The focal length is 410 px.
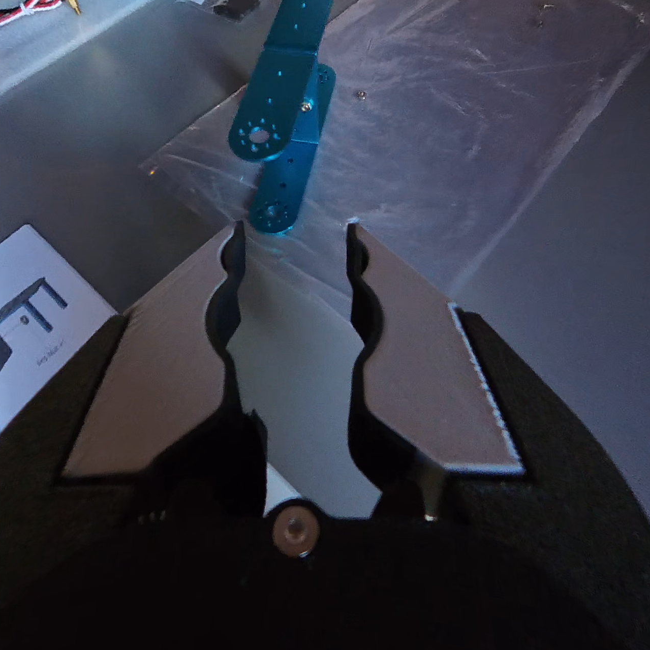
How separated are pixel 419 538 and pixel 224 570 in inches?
0.94

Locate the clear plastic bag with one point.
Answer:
(474, 95)

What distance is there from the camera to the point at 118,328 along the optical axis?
87 mm

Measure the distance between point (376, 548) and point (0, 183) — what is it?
268mm

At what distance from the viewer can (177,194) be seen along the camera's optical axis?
8.21 inches

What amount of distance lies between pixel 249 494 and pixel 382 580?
121 millimetres

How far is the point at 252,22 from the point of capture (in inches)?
9.99

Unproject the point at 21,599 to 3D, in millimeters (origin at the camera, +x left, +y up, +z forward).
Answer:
(34, -30, 49)

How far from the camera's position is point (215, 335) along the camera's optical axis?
3.53 inches

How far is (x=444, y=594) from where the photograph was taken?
52 mm

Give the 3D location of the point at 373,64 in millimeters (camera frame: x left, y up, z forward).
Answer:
(-30, 166, 239)

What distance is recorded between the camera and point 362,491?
0.166m

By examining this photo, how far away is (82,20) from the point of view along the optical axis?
251 millimetres

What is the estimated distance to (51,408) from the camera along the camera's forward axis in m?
0.071

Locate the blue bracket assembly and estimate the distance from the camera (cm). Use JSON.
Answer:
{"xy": [286, 105], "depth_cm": 15.6}
